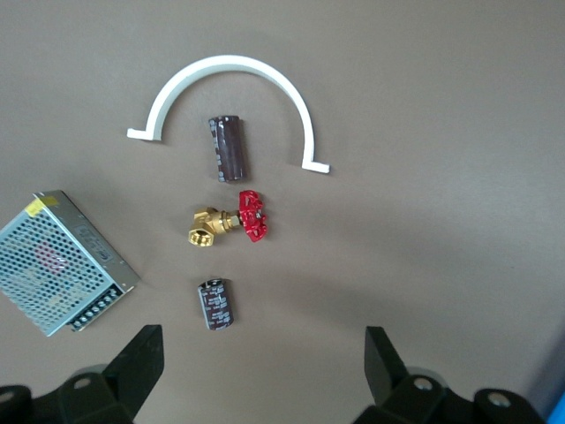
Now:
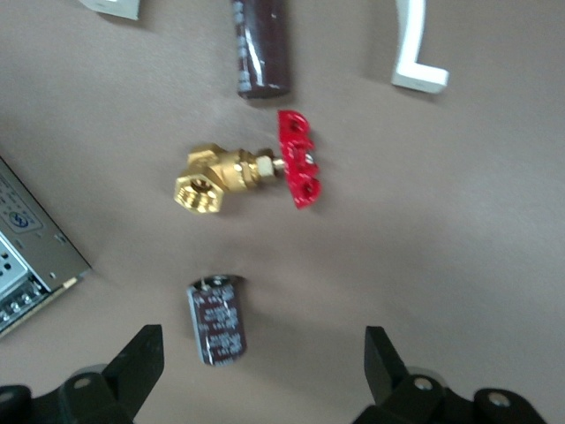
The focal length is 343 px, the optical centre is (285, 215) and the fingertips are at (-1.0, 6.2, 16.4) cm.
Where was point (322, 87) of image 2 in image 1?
[266, 170]
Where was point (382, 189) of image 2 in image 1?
[305, 225]
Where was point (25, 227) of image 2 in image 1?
[106, 259]
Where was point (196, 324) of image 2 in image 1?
[204, 307]
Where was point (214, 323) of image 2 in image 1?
[213, 306]
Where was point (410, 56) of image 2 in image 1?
[308, 157]
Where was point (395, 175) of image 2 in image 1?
[311, 216]
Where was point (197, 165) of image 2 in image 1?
[199, 221]
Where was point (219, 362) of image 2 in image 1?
[218, 328]
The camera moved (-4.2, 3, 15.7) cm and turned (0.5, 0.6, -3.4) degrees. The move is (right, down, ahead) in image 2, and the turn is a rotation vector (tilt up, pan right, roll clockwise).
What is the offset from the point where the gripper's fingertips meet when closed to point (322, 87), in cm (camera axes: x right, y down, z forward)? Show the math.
Same point in image 1: (266, 170)
Lens distortion: small
Corrected for the turn = (266, 170) rotated by (-0.5, -0.6, 3.4) degrees = (265, 172)
Parallax in y = 172 - 87 = 85 px
Pixels from centre = 172 - 215 = -43 px
Depth = (focal length × move down - pixels from centre × move ahead) / parallax = (343 × 3 - (-43) × 15.7) / 85 = (1029 - (-675.1)) / 85 = 1704.1 / 85 = 20.0 cm
Right of the camera = (x - centre x) × depth / focal length = (322 - 285) × 20.0 / 343 = 2.2 cm
Down from the camera = (y - centre y) × depth / focal length = (87 - 215) × 20.0 / 343 = -7.5 cm
Offset = (right, down, depth) - fingertips = (2.2, -7.5, 20.0) - (-1.0, 6.2, 16.4) = (3.2, -13.7, 3.6) cm
Would closing now pinch that exact spot? no
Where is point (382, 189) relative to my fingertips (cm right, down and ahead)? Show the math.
Same point in image 1: (305, 225)
Lens distortion: small
Corrected for the turn = (305, 225) rotated by (-0.5, -0.6, 3.4) degrees = (301, 229)
Parallax in x = 301 - 382 = -81 px
Pixels from centre = 301 - 285 = 16 px
Depth = (focal length × move right - pixels from centre × move ahead) / parallax = (343 × (-4.2) - 16 × 15.7) / (-81) = (-1440.6 - 251.2) / (-81) = -1691.8 / (-81) = 20.9 cm
Right of the camera = (x - centre x) × depth / focal length = (382 - 285) × 20.9 / 343 = 5.9 cm
Down from the camera = (y - centre y) × depth / focal length = (189 - 215) × 20.9 / 343 = -1.6 cm
Offset = (right, down, depth) - fingertips = (5.9, -1.6, 20.9) - (-1.0, 6.2, 16.4) = (6.9, -7.8, 4.5) cm
Would closing now pinch that exact spot? no
